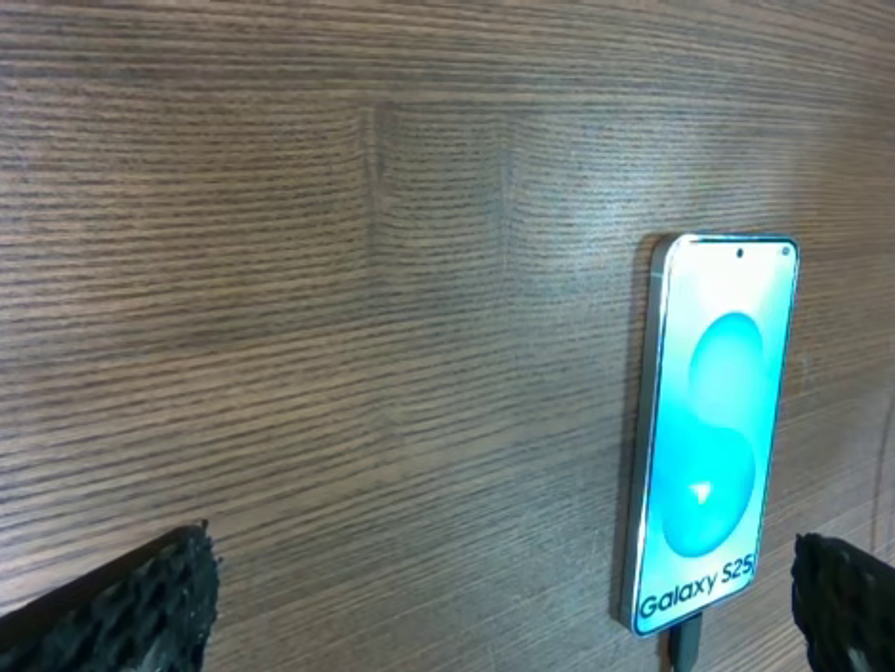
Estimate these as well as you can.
**Question:** Is the phone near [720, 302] located on the left relative to the gripper in this image? Answer in JSON.
**Answer:** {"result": false}

**Question:** In the approach direction, what's the distance between the fingertips and the phone, in cm? Answer in JSON.
**Answer:** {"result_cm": 12.2}

